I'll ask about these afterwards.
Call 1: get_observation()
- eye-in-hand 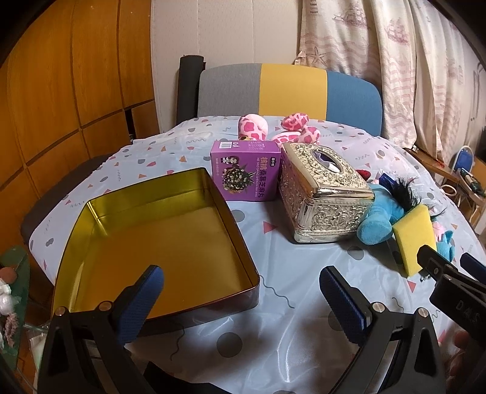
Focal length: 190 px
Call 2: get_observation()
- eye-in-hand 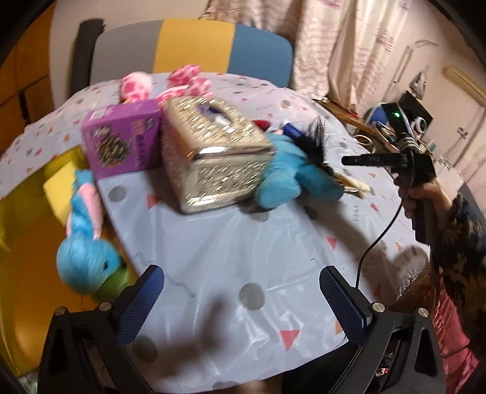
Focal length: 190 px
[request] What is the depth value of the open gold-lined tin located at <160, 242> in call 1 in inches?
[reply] 10.9
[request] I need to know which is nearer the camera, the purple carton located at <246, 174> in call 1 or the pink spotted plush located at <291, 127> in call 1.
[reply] purple carton
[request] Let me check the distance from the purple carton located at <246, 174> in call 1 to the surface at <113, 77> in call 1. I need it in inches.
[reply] 46.5
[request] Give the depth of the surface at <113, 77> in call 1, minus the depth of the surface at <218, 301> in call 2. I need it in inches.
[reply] 21.2
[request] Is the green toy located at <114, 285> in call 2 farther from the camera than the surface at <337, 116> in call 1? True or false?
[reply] False
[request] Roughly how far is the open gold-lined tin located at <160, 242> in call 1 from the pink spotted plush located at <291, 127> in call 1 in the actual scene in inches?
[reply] 14.7
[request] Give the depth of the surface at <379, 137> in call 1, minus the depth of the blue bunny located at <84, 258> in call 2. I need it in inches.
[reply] 25.6
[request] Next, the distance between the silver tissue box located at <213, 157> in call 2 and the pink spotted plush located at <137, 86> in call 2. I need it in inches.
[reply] 9.7
